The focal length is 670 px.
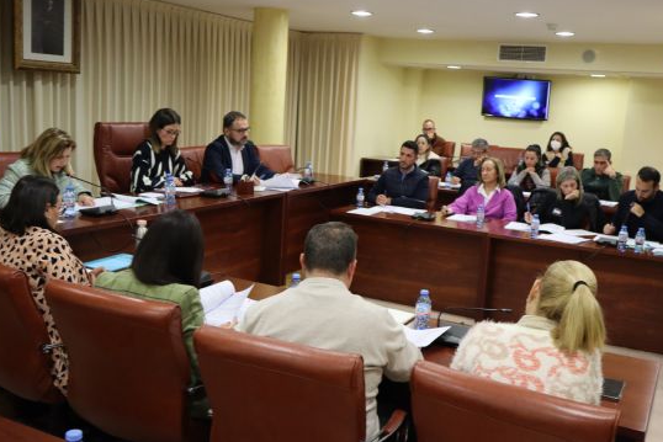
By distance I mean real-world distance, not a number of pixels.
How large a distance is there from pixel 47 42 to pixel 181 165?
1547 mm

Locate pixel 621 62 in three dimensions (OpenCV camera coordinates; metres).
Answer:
(3.27, -1.79, 7.55)

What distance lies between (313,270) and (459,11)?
4.48 metres

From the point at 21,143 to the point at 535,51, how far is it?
566 centimetres

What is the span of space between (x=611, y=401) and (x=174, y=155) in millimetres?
3618

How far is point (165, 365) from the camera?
1916 mm

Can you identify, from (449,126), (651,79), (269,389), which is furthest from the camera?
(449,126)

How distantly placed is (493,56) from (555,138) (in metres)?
1.25

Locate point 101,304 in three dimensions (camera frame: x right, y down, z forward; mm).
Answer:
(-641, 234, 1891)

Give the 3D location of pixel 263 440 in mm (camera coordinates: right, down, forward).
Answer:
(-177, 567, 1749)

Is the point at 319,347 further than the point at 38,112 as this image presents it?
No

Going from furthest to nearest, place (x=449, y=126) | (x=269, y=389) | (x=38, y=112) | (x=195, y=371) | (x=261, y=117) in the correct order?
(x=449, y=126), (x=261, y=117), (x=38, y=112), (x=195, y=371), (x=269, y=389)

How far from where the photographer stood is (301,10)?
651 cm

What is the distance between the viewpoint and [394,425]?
1.87 metres

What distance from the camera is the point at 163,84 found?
7.02 m

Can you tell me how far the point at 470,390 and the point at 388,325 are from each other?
0.39m

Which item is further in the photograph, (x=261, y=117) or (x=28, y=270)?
(x=261, y=117)

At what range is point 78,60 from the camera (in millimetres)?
5565

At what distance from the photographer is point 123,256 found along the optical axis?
3174 mm

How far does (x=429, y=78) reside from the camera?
10187mm

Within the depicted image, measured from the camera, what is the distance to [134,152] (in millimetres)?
5099

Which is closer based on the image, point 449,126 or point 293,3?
point 293,3

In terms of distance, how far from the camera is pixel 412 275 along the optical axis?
4.98m
